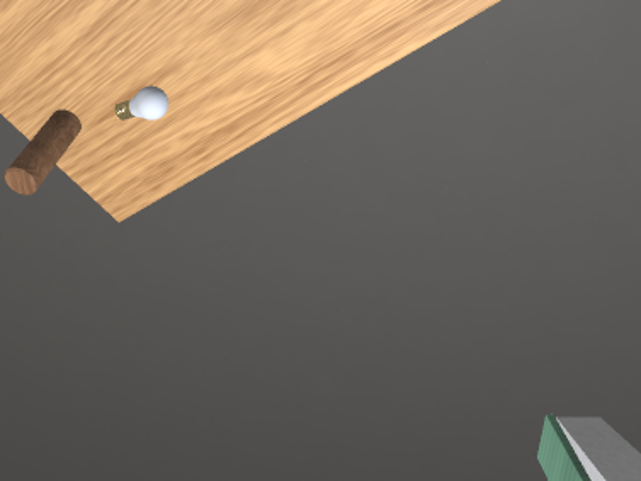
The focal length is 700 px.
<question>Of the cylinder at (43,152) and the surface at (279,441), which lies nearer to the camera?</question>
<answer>cylinder at (43,152)</answer>
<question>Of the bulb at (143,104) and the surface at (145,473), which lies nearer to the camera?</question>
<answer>bulb at (143,104)</answer>
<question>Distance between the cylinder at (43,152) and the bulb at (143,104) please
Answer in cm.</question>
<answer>7.4</answer>
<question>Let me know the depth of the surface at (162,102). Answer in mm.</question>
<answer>438</answer>
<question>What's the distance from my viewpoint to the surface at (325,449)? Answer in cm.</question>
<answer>223.5</answer>
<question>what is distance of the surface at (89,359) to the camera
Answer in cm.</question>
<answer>213.6</answer>
